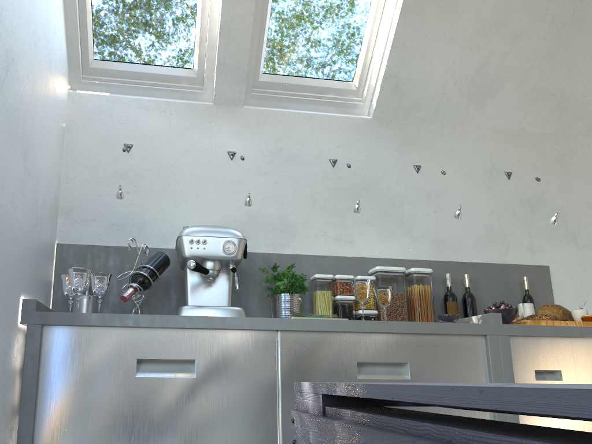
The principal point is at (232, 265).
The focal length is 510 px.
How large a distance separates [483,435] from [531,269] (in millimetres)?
3149

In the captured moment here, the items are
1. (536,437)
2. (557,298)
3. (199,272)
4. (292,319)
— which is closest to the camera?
(536,437)

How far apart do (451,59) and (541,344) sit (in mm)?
1677

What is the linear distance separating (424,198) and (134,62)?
1882mm

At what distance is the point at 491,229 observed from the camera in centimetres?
305

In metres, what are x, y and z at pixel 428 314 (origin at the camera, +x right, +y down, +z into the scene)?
(1.04, 0.27, 2.72)

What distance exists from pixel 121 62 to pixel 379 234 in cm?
179

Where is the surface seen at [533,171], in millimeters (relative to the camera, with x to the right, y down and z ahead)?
(1892, -586, 3182)

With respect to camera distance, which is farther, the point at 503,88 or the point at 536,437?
the point at 503,88

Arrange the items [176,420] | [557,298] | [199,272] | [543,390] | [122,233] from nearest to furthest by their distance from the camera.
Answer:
[543,390] → [176,420] → [199,272] → [122,233] → [557,298]

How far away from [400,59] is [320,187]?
0.87 meters

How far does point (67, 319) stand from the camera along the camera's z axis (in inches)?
79.4

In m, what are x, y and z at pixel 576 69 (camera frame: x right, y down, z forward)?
(2.07, -1.18, 3.04)

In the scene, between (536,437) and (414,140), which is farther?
(414,140)

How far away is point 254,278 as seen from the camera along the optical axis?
275 cm

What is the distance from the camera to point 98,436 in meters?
1.96

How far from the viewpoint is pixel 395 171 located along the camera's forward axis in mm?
3035

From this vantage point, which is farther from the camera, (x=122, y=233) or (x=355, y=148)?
(x=355, y=148)

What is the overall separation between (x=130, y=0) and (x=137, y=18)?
90mm

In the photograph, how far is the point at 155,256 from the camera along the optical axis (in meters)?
2.43

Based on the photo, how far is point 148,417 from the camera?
2004mm

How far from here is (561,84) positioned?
309 centimetres

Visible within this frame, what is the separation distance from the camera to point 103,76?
294 centimetres
